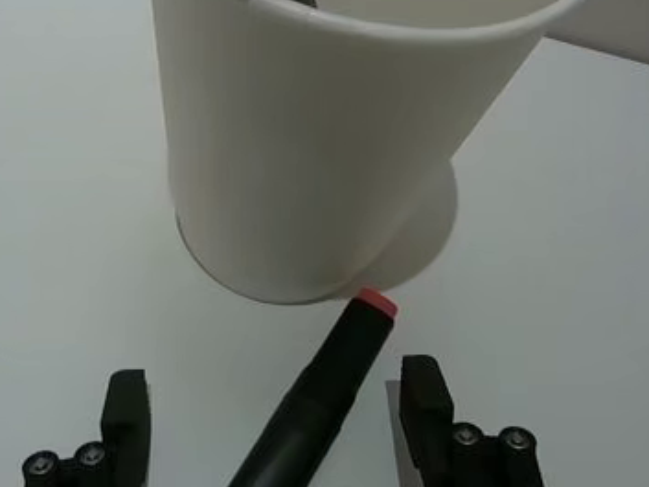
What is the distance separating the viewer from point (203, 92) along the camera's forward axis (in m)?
0.142

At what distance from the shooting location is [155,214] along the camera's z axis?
230 mm

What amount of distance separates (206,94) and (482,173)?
0.143 meters

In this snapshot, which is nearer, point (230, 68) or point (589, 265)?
point (230, 68)

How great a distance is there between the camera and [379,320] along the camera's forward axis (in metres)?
0.216

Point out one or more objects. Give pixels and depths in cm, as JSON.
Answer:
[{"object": "pen holder", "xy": [320, 124], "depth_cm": 13.6}]

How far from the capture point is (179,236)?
0.749ft

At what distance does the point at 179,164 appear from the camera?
18.4 centimetres

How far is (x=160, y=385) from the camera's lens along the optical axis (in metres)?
0.207

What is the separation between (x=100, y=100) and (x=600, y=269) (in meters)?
0.180

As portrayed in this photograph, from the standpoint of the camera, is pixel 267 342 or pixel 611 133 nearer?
pixel 267 342

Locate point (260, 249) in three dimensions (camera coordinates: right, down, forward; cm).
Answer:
(-1.7, 0.1, 19.0)

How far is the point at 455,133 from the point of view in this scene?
154 mm

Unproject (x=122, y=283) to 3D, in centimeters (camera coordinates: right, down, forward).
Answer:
(-6.2, 1.2, 21.8)

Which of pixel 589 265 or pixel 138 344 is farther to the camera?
pixel 589 265

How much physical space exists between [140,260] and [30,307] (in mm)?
35

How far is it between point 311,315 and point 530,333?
7.0 cm

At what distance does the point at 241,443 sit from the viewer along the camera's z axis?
0.205 m
